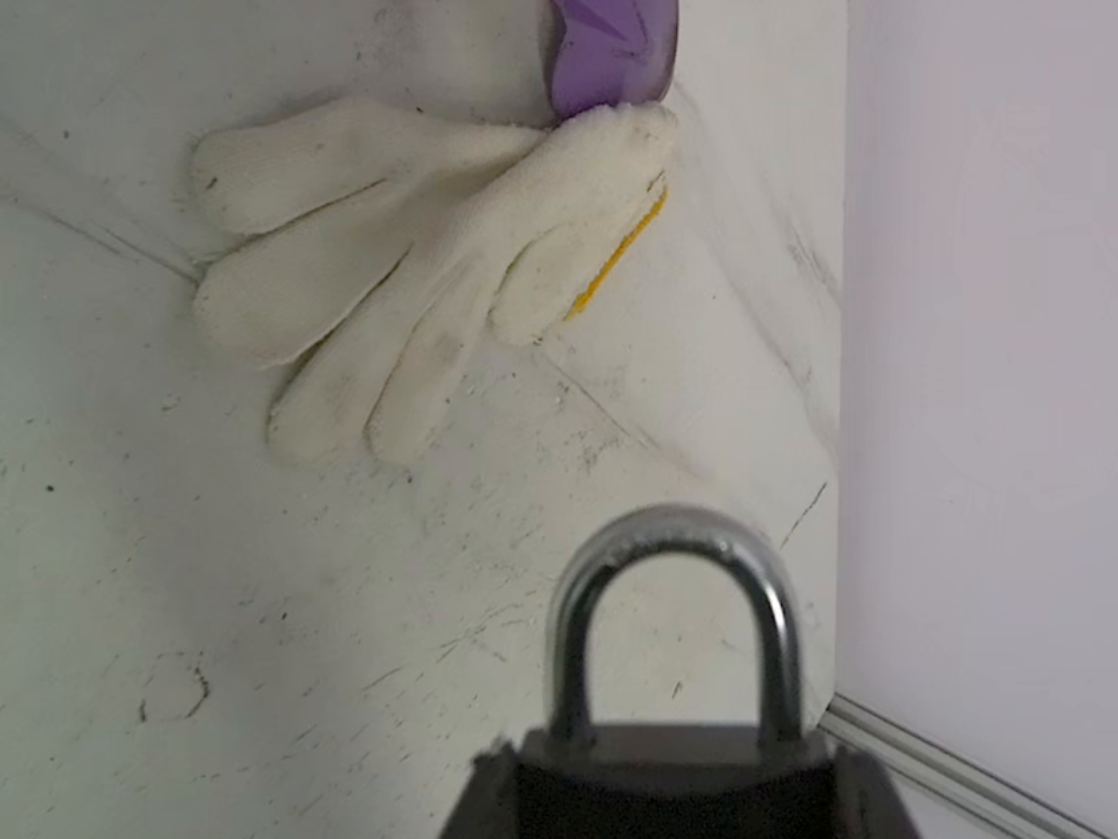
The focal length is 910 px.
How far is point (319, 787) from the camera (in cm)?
32.0
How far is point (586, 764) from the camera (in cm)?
9.2
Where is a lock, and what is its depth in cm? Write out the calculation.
Pixel: (673, 823)
Edges: (516, 797), (832, 797)
Span in the image = 832 − 516 = 316 px
Physical span ≈ 3.1 cm
Depth = focal length × physical span ÷ span in the image = 910 × 3.1 ÷ 316 = 8.9 cm
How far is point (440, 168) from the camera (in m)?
0.28
